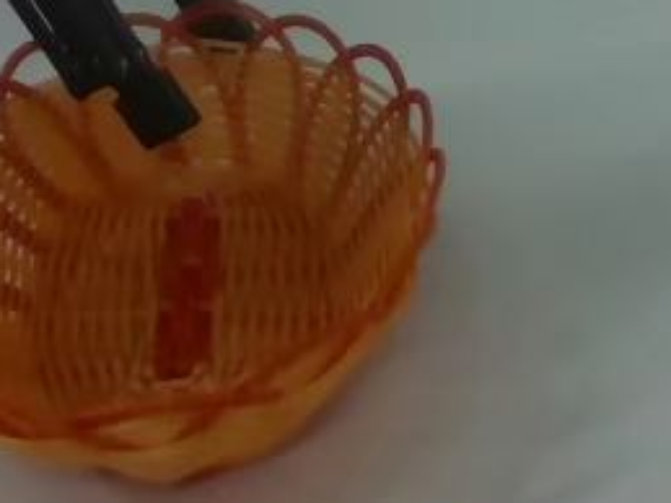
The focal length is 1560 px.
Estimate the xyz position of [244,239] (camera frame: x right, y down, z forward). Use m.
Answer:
(-0.024, -0.003, 0.416)

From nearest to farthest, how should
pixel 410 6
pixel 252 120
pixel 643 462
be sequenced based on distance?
pixel 643 462 → pixel 252 120 → pixel 410 6

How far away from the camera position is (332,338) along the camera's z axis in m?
0.346

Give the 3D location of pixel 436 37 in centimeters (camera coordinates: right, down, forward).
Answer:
(3.5, -7.3, 53.4)

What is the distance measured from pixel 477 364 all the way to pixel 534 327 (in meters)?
0.020

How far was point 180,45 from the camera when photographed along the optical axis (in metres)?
0.430

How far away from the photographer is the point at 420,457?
35.9 centimetres

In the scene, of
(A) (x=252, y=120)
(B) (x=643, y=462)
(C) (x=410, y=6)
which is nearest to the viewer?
(B) (x=643, y=462)

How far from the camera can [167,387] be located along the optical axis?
36.9 centimetres

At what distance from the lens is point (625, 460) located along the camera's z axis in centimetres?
35.4

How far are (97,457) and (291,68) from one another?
5.48 inches

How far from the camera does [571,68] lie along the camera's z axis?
509 millimetres

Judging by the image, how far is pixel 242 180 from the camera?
435 millimetres

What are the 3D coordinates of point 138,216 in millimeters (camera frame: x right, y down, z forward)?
(-54, -10, 428)

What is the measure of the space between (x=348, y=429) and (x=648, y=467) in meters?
0.069

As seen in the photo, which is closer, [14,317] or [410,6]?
[14,317]

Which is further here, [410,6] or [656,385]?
[410,6]

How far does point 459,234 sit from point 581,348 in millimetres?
59

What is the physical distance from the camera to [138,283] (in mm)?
405

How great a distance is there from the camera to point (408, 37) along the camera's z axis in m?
0.535

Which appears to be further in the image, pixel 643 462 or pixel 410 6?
pixel 410 6

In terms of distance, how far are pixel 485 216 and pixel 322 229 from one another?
5.3 cm

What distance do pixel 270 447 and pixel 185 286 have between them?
0.062m
